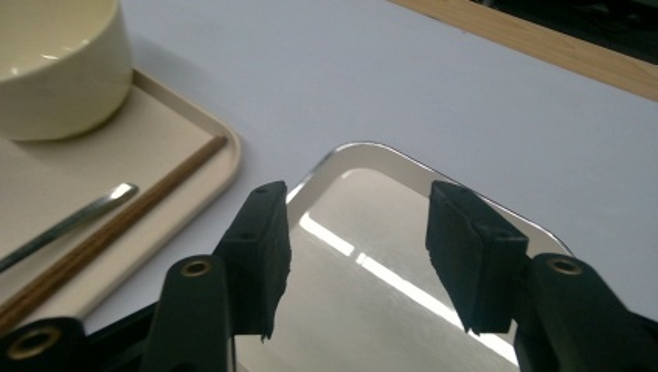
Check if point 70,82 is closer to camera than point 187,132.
yes
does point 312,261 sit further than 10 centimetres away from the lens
yes
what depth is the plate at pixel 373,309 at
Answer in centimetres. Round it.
17 centimetres
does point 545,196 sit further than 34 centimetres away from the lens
no
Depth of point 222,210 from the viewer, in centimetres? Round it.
20 centimetres
